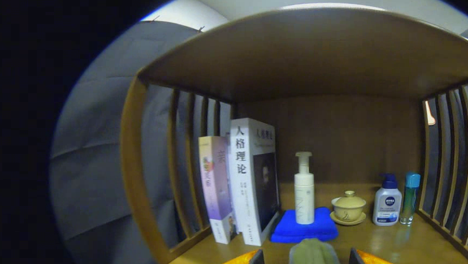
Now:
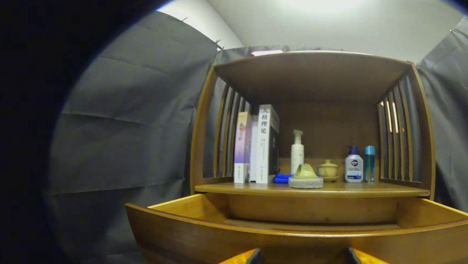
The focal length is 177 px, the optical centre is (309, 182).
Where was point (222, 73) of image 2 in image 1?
[157, 78]
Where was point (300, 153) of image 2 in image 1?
[308, 188]
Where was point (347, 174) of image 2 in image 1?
[377, 216]
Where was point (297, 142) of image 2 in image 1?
[303, 170]
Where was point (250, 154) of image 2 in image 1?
[230, 203]
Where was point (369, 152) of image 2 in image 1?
[411, 183]
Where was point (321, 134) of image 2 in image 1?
[341, 148]
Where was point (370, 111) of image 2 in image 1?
[414, 112]
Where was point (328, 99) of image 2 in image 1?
[351, 92]
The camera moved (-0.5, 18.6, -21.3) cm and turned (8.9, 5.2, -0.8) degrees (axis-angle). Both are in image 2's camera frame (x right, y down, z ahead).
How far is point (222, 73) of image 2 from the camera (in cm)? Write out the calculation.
Match in image 1: (157, 78)
Lens distortion: too large to triangulate
Estimated depth ≈ 38.1 cm
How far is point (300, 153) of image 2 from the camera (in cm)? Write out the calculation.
Match in image 1: (308, 188)
Lens distortion: too large to triangulate
Estimated depth ≈ 57.7 cm
